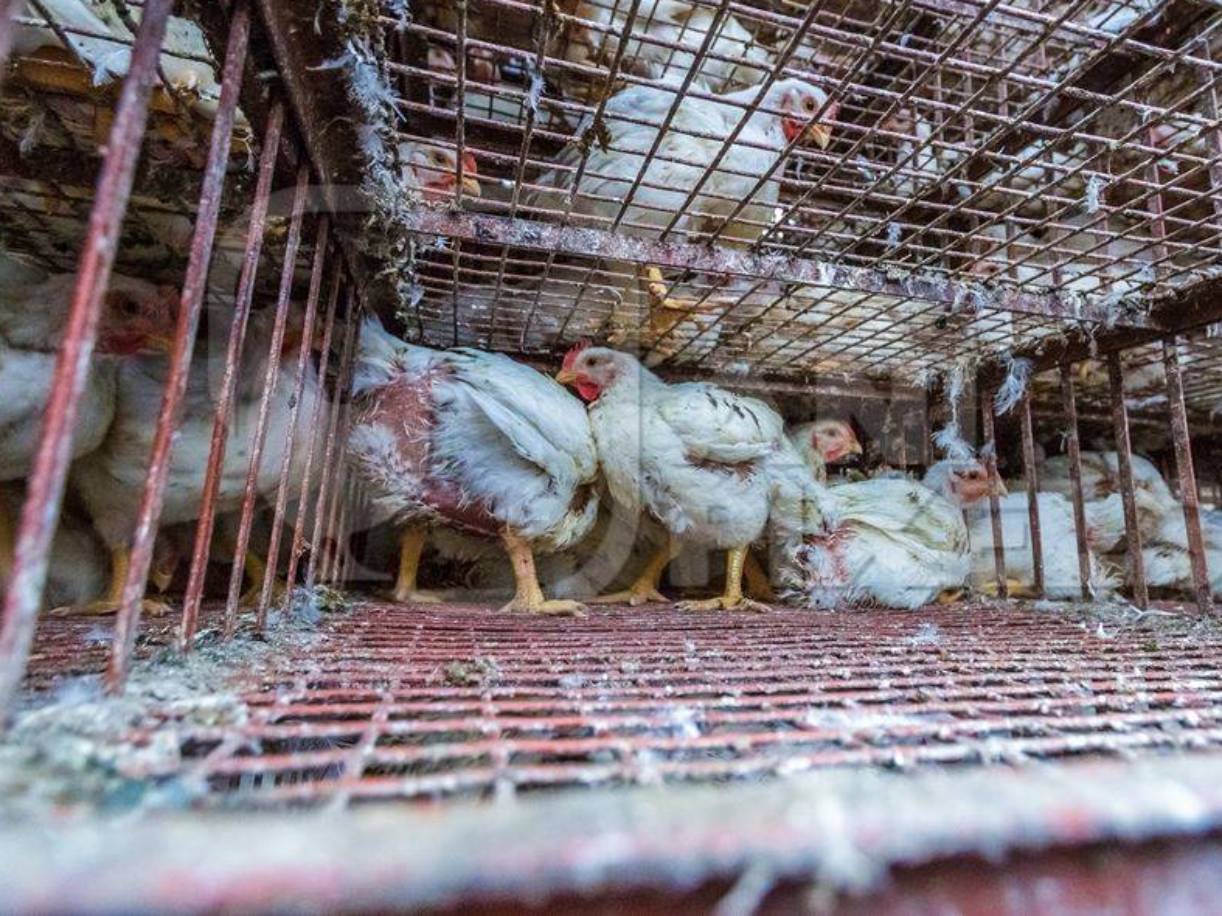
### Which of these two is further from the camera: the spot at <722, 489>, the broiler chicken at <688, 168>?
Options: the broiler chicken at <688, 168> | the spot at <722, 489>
the spot at <722, 489>

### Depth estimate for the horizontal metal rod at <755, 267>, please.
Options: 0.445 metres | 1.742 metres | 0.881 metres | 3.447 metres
0.881 metres

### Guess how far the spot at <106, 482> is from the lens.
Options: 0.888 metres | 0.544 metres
0.888 metres

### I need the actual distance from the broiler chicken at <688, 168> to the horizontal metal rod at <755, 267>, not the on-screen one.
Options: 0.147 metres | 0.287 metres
0.147 metres

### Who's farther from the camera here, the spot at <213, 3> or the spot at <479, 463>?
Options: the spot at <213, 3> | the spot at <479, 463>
the spot at <479, 463>

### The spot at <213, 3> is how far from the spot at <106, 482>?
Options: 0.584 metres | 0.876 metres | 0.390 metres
0.584 metres

